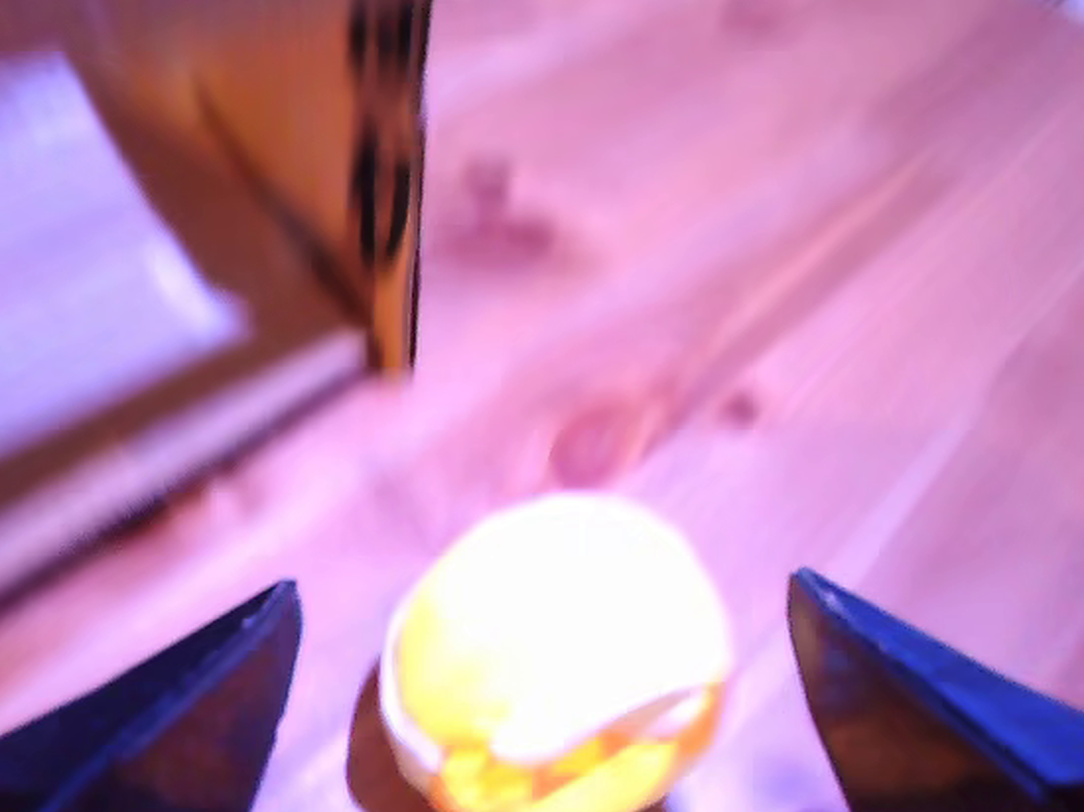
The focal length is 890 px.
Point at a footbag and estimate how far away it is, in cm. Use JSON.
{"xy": [554, 667], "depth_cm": 13.2}
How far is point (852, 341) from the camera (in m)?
0.246
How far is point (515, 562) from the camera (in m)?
0.144
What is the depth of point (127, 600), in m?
0.173
